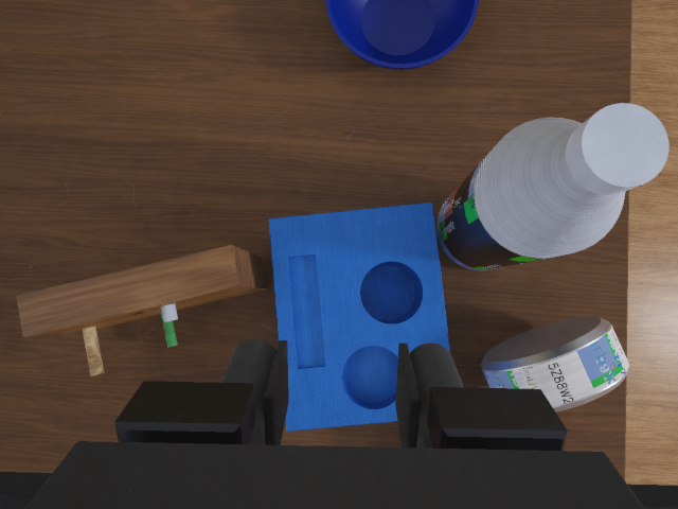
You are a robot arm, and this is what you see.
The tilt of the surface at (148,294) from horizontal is 0°.
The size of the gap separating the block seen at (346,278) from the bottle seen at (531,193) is 0.009 meters.
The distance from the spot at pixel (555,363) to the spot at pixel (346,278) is 0.134 meters.
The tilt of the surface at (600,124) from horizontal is 0°.
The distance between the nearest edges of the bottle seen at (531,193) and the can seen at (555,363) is 0.051 meters.
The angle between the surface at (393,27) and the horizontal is 0°.
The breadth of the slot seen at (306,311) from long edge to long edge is 0.018 meters.
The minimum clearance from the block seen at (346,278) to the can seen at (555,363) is 0.022 meters.
